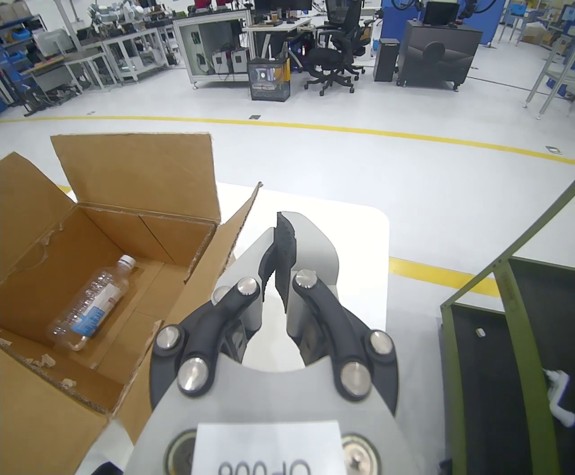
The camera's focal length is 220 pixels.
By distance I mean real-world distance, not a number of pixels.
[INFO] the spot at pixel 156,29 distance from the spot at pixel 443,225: 553 centimetres
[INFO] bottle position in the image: 91,310
